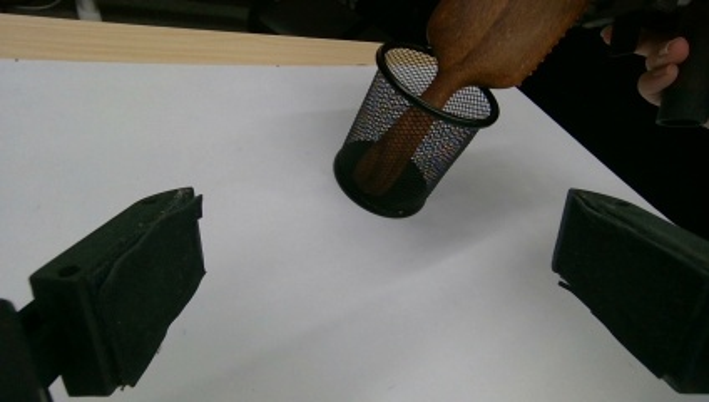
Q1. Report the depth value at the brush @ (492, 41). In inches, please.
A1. 10

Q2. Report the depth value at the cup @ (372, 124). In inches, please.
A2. 10

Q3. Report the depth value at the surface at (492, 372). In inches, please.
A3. 9

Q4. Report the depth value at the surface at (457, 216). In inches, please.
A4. 12

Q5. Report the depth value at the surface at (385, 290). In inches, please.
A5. 9

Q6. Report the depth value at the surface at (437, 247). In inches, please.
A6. 11

